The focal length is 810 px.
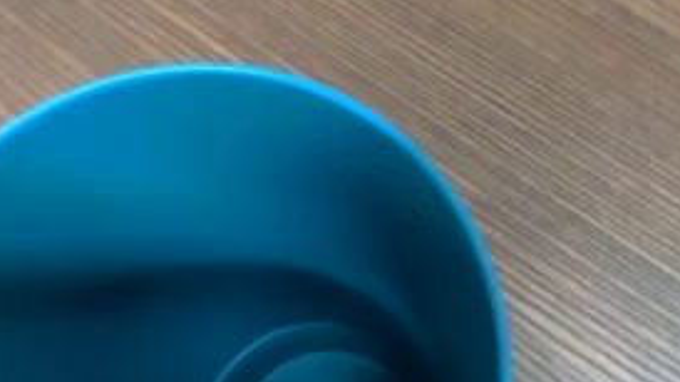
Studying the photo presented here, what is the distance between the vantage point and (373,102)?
31.2cm

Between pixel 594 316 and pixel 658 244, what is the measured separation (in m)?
0.036

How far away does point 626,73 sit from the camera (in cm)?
30.4

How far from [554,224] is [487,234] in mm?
24

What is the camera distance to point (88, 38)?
0.339 m

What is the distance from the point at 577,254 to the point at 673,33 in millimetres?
101

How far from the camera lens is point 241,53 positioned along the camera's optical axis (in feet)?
1.072

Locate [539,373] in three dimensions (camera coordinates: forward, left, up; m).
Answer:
(0.265, -0.067, -0.061)

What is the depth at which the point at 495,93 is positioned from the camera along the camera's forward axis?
1.009ft

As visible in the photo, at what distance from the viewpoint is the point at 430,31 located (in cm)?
32.1

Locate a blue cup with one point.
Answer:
[167, 353]

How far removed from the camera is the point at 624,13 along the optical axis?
12.37 inches

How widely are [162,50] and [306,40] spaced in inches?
2.28

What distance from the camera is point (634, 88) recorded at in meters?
0.301

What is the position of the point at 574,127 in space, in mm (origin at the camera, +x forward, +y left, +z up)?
(298, -89, 24)
